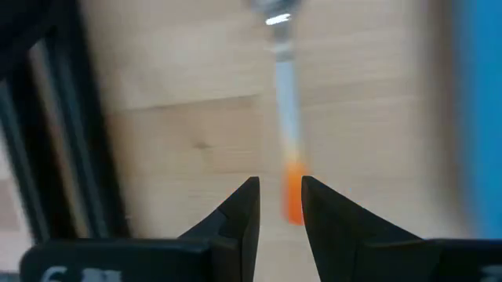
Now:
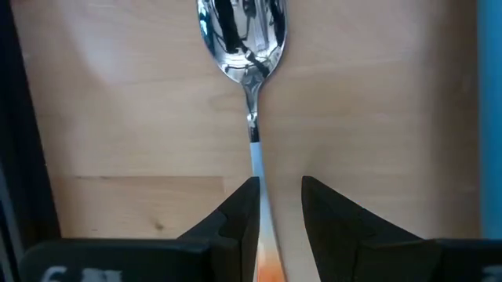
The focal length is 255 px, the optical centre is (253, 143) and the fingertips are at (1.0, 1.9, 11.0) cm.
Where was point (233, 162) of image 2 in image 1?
[268, 81]
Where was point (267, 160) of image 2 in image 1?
[295, 77]
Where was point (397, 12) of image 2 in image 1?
out of view
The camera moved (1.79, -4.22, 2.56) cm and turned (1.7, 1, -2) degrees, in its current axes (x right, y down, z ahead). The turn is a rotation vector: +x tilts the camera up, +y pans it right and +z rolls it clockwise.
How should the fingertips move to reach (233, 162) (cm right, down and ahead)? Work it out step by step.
Same point in image 1: (268, 81)
Lens distortion: small
Without the rotation = (268, 81) rotated by (-1.7, -1, 2) degrees = (265, 89)
Disparity in y = 89 - 162 = -73 px
Pixels from centre = 89 - 143 = -54 px
Depth = (focal length * move down - pixels from centre * move ahead) / disparity = (255 * (-4.22) - (-54) * 2.56) / (-73) = (-1076.1 - (-138.24)) / (-73) = -937.86 / (-73) = 12.8 cm
Right of the camera = (x - centre x) * depth / focal length = (233 - 253) * 12.8 / 255 = -1.0 cm
Down from the camera = (y - centre y) * depth / focal length = (162 - 143) * 12.8 / 255 = 1.0 cm
From the fingertips = (right, down, depth) - fingertips = (-1.0, 1.0, 12.8) - (1.0, 1.9, 11.0) = (-2.0, -0.9, 1.8) cm
Between the fingers? no
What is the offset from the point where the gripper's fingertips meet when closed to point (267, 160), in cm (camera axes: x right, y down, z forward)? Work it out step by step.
Same point in image 1: (295, 77)
Lens distortion: small
Without the rotation = (295, 77) rotated by (-1.7, -1, 2) degrees = (292, 87)
Disparity in y = 87 - 160 = -73 px
Pixels from centre = 87 - 143 = -56 px
Depth = (focal length * move down - pixels from centre * move ahead) / disparity = (255 * (-4.22) - (-56) * 2.56) / (-73) = (-1076.1 - (-143.36)) / (-73) = -932.74 / (-73) = 12.8 cm
Right of the camera = (x - centre x) * depth / focal length = (267 - 253) * 12.8 / 255 = 0.7 cm
Down from the camera = (y - centre y) * depth / focal length = (160 - 143) * 12.8 / 255 = 0.9 cm
From the fingertips = (right, down, depth) - fingertips = (0.7, 0.9, 12.8) - (1.0, 1.9, 11.0) = (-0.3, -1.0, 1.8) cm
Between the fingers? no
